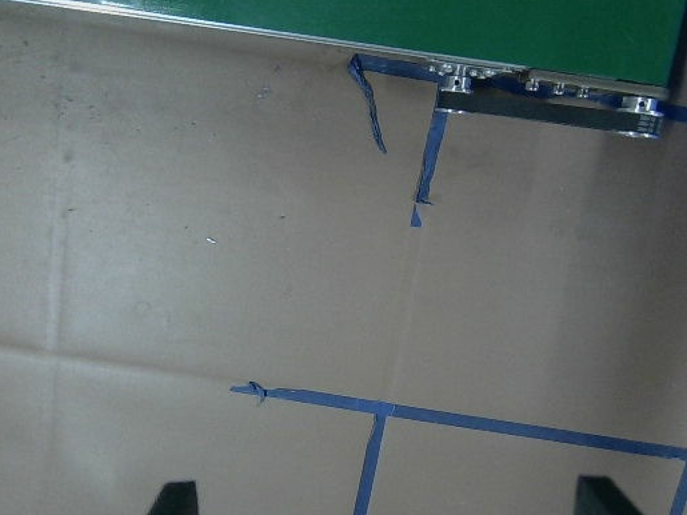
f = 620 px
I'd like the distance from the camera to pixel <438, 98>. Use centimeters. No need to be exact. Say it as you would aloud.
Thirty-seven centimetres.

Depth estimate for pixel <63, 360>, please. Use centimeters. No need to be exact. Say it as you would aloud.
Forty-five centimetres.

depth of pixel <138, 430>
Use centimeters. No need to be exact. Say it as you would aloud.
Forty-six centimetres.

Is pixel <82, 322> nearer to the camera than pixel <608, 27>, or the other way round?
Pixel <608, 27>.

How far from pixel <63, 360> is pixel <138, 430>? Use centimeters. No need to be exact. Say it as you would aloud.
Seven centimetres.

